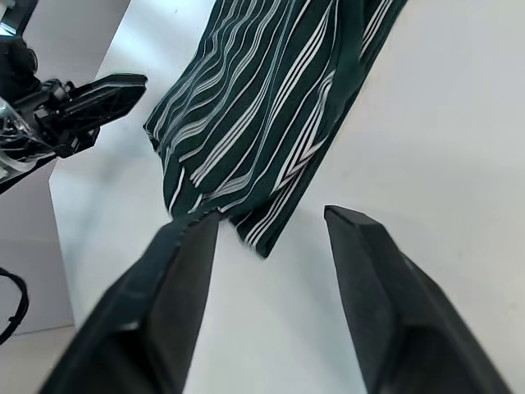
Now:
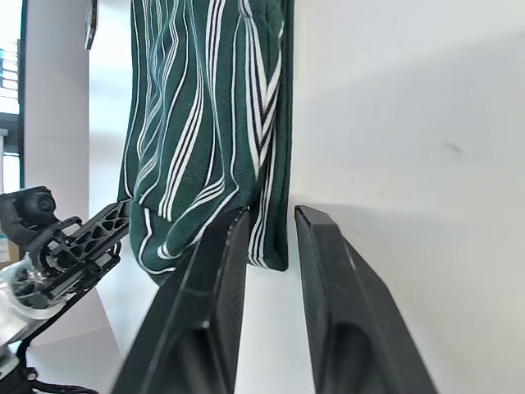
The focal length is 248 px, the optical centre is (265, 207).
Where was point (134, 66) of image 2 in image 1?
[205, 38]
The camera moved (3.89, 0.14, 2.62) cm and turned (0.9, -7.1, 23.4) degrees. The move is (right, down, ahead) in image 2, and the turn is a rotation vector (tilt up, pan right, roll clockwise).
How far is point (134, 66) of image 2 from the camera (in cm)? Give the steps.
Match in image 1: (205, 38)
Lens distortion: small
Corrected for the turn = (205, 38) rotated by (-0.9, 7.1, -23.4) degrees = (178, 79)
Parallax in x = 178 - 134 = 44 px
Pixels from centre = 178 - 265 = -87 px
Depth = (focal length × move right - pixels from centre × move ahead) / parallax = (248 × 3.89 - (-87) × 2.62) / 44 = (964.72 - (-227.94)) / 44 = 1192.66 / 44 = 27.1 cm
